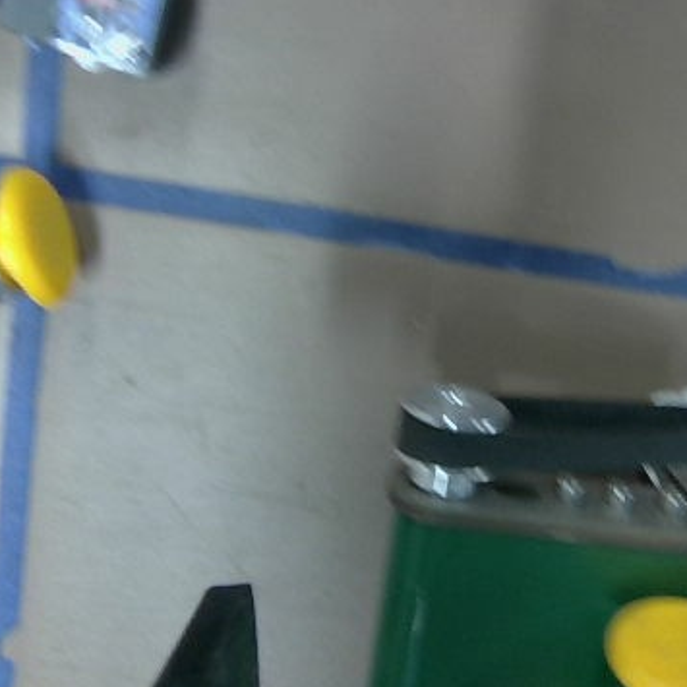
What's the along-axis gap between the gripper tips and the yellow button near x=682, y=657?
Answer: I'd say 2.4 inches.
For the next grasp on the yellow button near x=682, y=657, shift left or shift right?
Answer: I'd say right.
